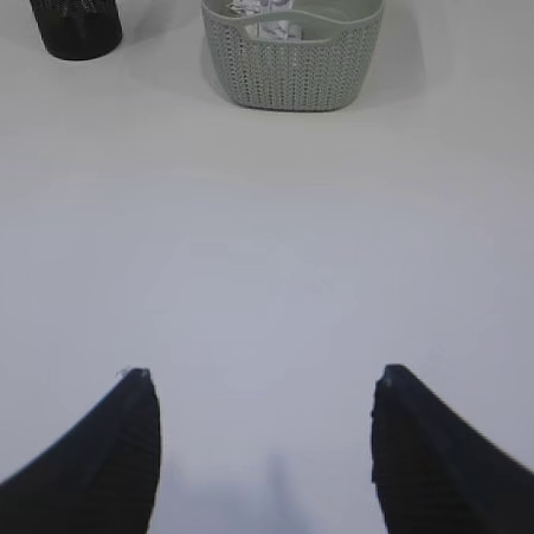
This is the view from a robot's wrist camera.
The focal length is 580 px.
Depth-wise, along the approach, the basket @ (293, 65) lies in front of the fingers by 39.8 centimeters.
To aim the arm at the basket @ (293, 65), jog it 3.2 centimeters to the right and 2.2 centimeters up.
